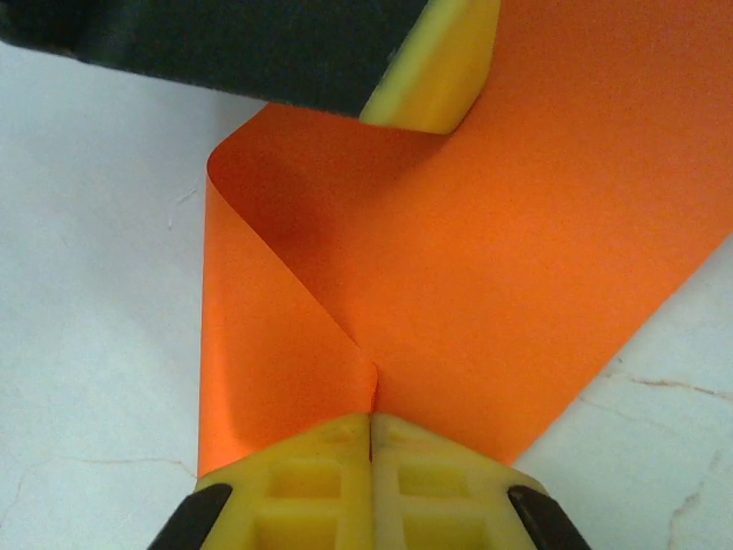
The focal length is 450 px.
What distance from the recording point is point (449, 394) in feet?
0.30

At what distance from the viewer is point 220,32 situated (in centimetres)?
5.4

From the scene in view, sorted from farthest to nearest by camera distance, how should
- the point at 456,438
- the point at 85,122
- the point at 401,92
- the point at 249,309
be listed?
the point at 85,122
the point at 249,309
the point at 456,438
the point at 401,92

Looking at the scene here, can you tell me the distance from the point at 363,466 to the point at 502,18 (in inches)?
3.78

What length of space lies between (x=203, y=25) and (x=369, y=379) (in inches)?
2.83

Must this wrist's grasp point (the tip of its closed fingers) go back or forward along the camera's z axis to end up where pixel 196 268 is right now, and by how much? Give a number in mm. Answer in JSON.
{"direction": "forward", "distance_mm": 28}

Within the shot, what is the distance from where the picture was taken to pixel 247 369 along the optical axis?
0.355ft

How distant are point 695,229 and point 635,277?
13 millimetres

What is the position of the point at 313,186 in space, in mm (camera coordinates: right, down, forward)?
(-13, -22, 111)

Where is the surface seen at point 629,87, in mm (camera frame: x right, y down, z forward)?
(52, -37, 87)

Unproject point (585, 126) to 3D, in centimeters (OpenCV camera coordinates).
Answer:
(4.4, -3.0, 8.9)

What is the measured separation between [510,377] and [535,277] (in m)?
0.02

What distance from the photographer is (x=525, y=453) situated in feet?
0.28

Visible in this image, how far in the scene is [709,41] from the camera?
8.3cm

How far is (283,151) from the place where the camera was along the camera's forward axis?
0.12 metres

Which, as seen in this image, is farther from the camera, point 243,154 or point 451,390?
point 243,154

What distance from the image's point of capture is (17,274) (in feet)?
0.49

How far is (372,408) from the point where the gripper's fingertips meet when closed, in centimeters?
0.6

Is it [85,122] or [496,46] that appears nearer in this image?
[496,46]

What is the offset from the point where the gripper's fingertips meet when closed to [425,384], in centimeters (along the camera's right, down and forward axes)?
(1.1, -1.1, 0.0)

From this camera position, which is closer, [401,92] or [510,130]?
[401,92]

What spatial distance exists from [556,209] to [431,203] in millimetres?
26

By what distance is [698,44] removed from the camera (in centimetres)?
8.4

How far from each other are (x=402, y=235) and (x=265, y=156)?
0.146ft

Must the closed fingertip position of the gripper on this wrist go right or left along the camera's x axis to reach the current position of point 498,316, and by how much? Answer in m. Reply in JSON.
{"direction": "right", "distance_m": 0.026}

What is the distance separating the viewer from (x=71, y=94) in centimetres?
15.3

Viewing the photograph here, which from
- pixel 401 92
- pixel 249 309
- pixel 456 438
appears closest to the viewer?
pixel 401 92
